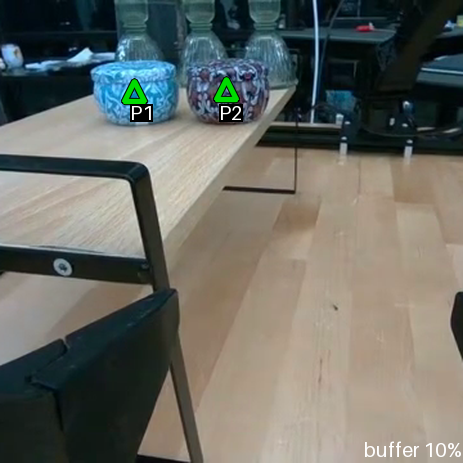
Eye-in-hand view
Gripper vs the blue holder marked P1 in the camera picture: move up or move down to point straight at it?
up
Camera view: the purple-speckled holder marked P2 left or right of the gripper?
left
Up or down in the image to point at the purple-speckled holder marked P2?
up
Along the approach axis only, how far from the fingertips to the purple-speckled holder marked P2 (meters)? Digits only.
0.239
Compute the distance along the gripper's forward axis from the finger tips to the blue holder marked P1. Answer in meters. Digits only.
0.245
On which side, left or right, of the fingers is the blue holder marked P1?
left
